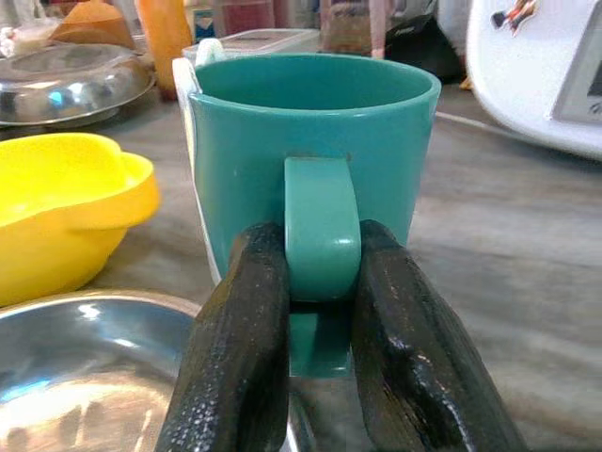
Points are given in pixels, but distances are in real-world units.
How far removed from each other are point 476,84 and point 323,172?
253 millimetres

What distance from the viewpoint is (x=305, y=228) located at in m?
0.07

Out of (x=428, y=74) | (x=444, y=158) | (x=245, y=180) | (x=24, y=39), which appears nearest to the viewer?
(x=245, y=180)

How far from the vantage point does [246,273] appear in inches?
2.74

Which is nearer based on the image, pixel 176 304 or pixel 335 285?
pixel 335 285

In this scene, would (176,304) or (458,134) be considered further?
(458,134)

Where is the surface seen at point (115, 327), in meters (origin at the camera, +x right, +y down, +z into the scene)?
(-0.068, 0.040, 0.142)

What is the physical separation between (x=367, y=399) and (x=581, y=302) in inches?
5.66

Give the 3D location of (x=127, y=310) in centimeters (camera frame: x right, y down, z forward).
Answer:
(-6.3, 3.3, 14.2)

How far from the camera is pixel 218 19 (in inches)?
21.50

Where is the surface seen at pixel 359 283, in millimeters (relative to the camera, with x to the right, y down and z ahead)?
(12, 12, 74)

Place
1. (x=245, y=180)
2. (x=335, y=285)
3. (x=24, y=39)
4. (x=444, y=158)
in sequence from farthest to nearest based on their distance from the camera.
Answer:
(x=24, y=39), (x=444, y=158), (x=245, y=180), (x=335, y=285)

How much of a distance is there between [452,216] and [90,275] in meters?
0.20

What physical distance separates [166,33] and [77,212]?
13.96 inches

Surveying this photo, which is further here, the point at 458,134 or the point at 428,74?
the point at 458,134

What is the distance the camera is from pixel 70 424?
132mm

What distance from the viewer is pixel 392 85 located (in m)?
0.15

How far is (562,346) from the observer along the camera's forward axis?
0.482ft

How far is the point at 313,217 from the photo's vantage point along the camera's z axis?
0.250ft

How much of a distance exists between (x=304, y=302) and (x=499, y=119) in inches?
10.29

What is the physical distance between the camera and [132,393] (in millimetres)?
135

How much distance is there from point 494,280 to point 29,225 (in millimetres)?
201

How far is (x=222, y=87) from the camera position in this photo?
0.15 meters
